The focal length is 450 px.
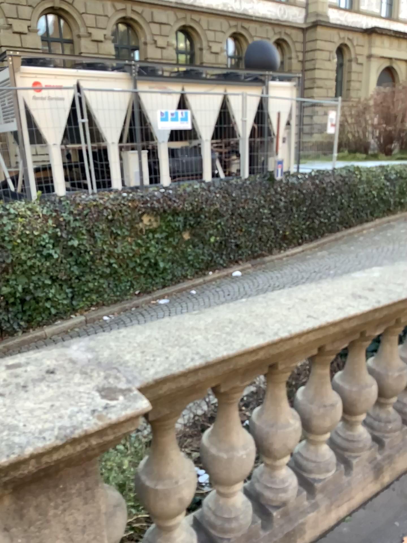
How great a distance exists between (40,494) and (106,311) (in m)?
0.64

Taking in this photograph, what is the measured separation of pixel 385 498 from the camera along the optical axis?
215cm

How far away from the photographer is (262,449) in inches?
66.9

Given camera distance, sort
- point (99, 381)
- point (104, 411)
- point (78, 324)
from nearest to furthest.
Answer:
point (104, 411)
point (99, 381)
point (78, 324)

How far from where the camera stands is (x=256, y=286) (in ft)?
5.99

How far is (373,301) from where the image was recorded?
5.47 feet

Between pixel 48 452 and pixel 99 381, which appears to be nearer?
pixel 48 452

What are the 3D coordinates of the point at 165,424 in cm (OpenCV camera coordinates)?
(-11, 48, 137)

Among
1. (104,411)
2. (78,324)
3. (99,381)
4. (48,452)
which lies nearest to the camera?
(48,452)

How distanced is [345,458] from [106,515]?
52.4 inches

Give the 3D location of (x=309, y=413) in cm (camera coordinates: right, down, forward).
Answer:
(45, 62, 186)

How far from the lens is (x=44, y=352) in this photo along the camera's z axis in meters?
1.19

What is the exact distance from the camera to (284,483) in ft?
5.85

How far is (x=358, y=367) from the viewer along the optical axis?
2.03 metres

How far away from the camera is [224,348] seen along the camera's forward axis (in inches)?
49.8

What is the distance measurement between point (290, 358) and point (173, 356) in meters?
0.54

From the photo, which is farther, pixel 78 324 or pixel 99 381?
pixel 78 324

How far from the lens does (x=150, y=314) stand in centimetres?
151

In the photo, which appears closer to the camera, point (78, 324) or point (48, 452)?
point (48, 452)

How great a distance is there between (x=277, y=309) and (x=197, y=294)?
1.10 ft

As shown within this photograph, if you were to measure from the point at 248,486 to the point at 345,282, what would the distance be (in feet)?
2.93

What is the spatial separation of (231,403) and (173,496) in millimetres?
340

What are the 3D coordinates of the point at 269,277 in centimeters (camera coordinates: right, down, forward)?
(29, 5, 193)
